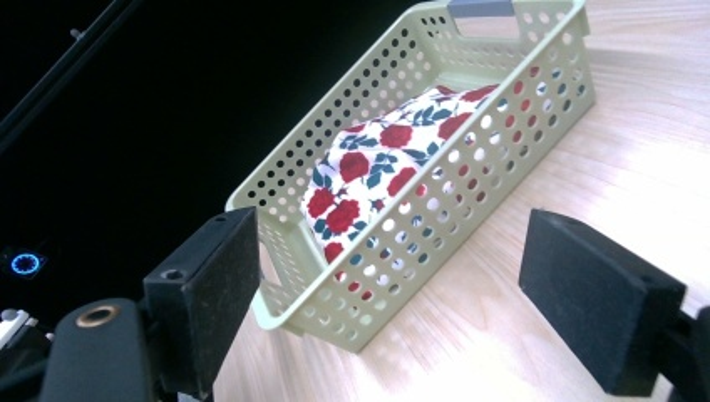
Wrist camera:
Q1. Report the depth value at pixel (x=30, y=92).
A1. 796 mm.

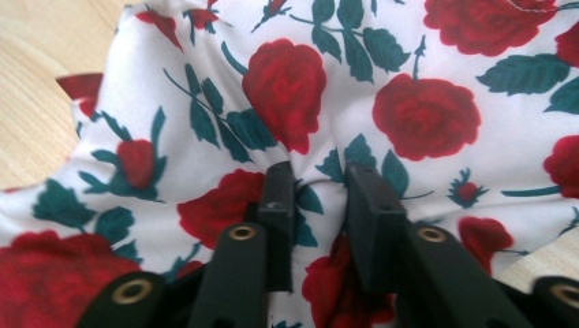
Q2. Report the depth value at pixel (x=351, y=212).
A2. 88 mm.

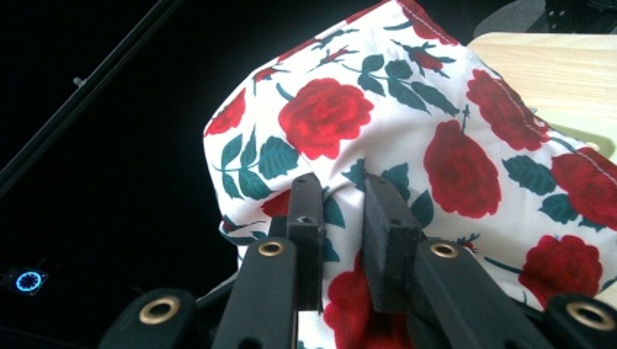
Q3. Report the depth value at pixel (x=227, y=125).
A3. 125 mm.

